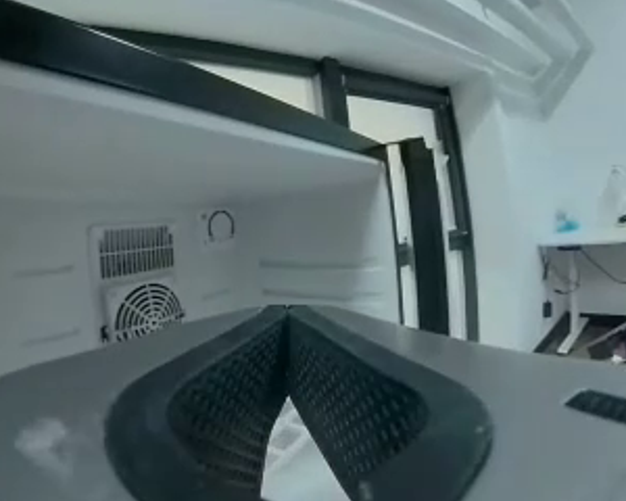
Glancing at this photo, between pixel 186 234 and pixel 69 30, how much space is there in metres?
0.31

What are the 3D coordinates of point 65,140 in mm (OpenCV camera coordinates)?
(-105, -40, 105)

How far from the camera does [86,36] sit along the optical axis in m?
0.07

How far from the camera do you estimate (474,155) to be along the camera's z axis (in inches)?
66.98

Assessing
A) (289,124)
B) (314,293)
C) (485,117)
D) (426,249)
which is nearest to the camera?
(289,124)

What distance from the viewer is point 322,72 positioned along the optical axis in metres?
1.20

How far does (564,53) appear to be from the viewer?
1.69m

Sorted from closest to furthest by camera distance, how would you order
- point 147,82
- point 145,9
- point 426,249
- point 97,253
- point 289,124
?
1. point 147,82
2. point 289,124
3. point 97,253
4. point 426,249
5. point 145,9

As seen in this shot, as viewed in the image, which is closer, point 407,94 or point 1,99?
point 1,99

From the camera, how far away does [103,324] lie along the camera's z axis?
0.28m

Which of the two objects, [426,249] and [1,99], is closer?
[1,99]

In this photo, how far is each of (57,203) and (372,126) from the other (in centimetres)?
140.1

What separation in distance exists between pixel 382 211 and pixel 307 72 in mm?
1089

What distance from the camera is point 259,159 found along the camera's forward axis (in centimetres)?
20.1

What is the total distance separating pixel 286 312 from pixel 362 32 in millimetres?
1248

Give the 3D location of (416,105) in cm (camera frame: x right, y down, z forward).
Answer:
(59.6, -77.6, 159.7)

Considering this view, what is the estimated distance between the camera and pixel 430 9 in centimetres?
115.3

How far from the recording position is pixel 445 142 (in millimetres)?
1756

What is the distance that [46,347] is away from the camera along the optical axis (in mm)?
232

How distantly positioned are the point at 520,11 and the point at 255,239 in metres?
1.81

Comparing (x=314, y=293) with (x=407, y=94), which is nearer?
(x=314, y=293)

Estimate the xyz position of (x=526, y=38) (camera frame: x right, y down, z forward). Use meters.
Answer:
(1.423, -1.230, 1.519)

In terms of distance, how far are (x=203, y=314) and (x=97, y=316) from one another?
0.449ft
